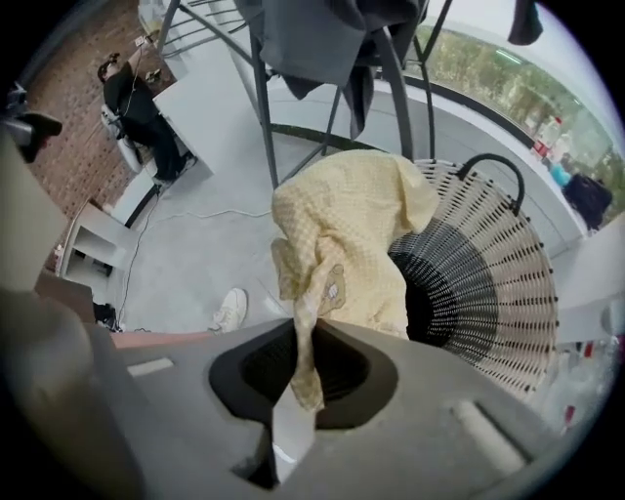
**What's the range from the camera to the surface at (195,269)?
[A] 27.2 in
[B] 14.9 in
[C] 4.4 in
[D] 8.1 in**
A

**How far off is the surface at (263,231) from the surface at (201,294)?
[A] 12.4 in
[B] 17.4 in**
B

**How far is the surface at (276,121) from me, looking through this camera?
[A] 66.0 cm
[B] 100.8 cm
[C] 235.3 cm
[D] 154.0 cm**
B

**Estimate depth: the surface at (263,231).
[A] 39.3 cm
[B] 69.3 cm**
B

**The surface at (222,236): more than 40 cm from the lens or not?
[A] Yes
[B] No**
A

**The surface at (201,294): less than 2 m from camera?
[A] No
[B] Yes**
B

